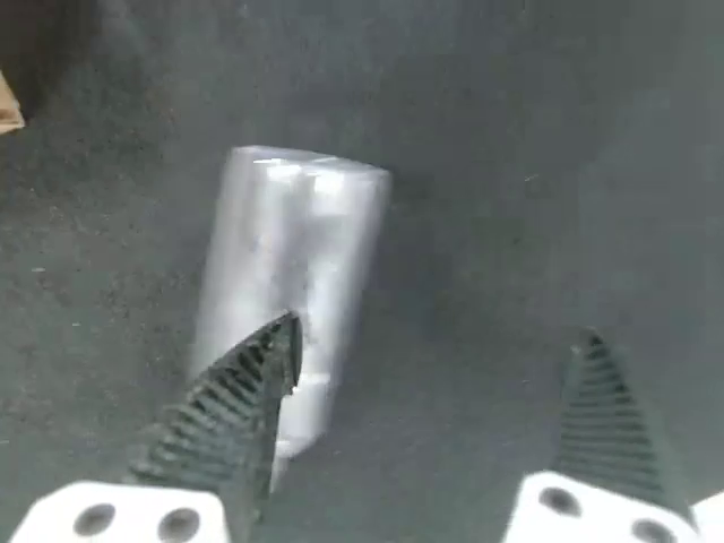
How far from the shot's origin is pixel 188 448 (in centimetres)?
8.8

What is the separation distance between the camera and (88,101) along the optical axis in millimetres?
152

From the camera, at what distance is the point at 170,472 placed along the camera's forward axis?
0.08 meters

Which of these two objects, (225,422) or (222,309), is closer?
(225,422)

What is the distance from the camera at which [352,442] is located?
194mm

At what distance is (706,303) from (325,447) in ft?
0.50

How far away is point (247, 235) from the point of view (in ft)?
0.54

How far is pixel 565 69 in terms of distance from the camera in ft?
0.53

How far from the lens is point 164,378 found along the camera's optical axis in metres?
0.18

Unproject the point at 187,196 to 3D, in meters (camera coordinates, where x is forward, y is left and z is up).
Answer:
(0.162, 0.053, 0.022)

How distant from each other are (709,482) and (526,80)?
18.5cm

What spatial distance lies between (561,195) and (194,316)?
0.429 feet

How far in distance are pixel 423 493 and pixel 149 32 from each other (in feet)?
0.61

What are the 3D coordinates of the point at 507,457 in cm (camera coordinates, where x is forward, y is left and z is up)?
(20.3, -5.9, -7.6)

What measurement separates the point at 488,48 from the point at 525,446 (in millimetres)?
147

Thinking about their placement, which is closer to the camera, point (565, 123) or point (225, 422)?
point (225, 422)

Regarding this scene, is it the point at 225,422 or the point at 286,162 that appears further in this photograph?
the point at 286,162

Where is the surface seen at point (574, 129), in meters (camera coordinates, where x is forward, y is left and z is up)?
(0.168, -0.071, 0.044)

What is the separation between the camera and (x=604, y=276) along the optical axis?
184mm

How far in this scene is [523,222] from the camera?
176 millimetres

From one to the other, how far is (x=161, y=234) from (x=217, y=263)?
20 millimetres
